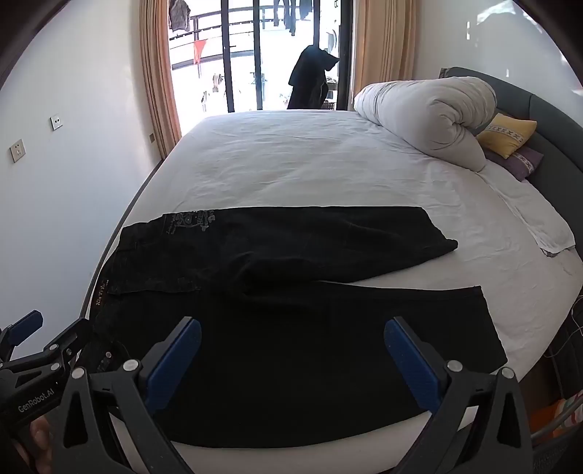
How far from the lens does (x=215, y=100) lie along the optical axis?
2658 mm

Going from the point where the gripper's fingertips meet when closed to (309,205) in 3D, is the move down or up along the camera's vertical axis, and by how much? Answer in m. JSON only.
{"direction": "up", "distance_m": 0.131}

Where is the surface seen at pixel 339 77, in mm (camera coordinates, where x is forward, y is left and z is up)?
(2587, -697, 2635)

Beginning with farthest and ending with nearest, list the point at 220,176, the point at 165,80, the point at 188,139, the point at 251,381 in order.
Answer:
the point at 165,80 → the point at 188,139 → the point at 220,176 → the point at 251,381

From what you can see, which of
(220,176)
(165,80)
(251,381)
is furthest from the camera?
(165,80)

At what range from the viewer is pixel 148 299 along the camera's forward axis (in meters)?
0.28

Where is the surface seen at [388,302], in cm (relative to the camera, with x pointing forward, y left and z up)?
(30.3, -14.1, -7.6)

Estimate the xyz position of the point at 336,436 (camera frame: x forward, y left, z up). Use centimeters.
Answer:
(18.1, -4.9, -20.7)

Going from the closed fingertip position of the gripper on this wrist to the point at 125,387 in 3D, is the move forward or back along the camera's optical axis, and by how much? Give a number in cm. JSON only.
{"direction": "back", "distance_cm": 8.2}

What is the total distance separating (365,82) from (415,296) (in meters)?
3.48

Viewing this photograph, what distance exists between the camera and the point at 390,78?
96.70 inches

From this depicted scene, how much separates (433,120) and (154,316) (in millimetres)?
1051

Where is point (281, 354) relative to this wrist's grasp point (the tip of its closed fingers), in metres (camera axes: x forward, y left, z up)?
(0.125, 0.016, -0.091)

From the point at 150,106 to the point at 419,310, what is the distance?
252.3 centimetres

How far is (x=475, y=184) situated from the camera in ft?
2.10

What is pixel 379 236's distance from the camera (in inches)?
15.66

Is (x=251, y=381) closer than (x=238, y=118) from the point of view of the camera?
Yes

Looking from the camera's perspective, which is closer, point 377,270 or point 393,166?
point 377,270

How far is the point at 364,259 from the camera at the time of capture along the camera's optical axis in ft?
1.17

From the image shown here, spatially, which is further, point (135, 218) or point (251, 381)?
point (135, 218)

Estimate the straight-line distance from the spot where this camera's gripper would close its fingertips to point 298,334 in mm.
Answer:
160

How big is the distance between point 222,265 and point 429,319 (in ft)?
1.09

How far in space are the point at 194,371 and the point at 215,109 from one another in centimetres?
358.7

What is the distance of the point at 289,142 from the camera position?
0.73 m

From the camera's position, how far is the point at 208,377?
0.734ft

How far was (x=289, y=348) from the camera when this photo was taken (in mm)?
260

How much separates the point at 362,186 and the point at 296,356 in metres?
0.43
